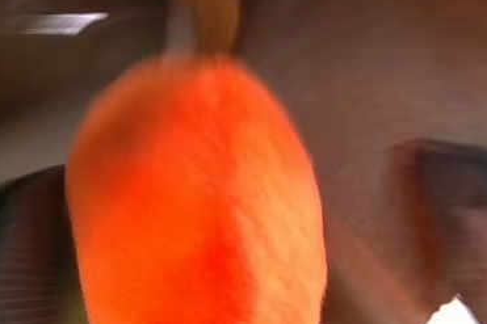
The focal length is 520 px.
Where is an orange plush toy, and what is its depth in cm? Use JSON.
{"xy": [197, 238], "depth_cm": 7.7}
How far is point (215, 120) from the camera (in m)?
0.085
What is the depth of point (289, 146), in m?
0.088
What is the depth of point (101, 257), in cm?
8.2
